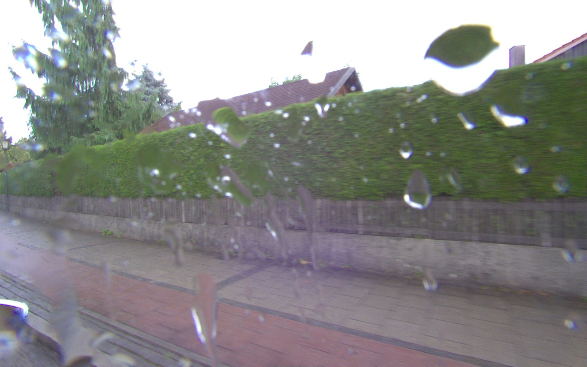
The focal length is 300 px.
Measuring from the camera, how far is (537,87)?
344cm

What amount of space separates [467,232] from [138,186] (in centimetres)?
741

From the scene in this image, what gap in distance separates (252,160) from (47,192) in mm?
11399

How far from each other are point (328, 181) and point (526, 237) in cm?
268

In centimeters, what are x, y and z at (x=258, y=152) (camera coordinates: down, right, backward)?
(-66, -67, -566)

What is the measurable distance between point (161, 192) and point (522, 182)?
274 inches

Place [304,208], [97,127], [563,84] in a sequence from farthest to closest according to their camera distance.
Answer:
[97,127], [304,208], [563,84]

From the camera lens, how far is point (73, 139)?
13.5 meters

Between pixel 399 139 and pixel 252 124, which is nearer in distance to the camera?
pixel 399 139

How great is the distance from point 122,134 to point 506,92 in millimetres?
13760

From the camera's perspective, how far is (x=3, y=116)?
40.4m

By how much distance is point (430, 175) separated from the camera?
160 inches

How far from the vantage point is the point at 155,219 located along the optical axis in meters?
7.46

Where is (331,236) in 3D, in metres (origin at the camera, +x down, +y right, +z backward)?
(0.74, 0.62, -4.86)

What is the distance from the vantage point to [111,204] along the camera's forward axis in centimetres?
884

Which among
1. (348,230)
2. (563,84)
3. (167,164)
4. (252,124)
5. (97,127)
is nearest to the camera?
(563,84)

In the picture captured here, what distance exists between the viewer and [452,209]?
402 cm

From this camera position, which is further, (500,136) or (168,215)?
(168,215)

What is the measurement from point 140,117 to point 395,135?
11.1m

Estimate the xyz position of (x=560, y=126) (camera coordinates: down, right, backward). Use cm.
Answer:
(-67, 294, -332)

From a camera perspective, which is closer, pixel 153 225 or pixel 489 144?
pixel 489 144

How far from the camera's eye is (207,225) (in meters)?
6.42

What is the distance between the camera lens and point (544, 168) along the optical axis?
11.2ft
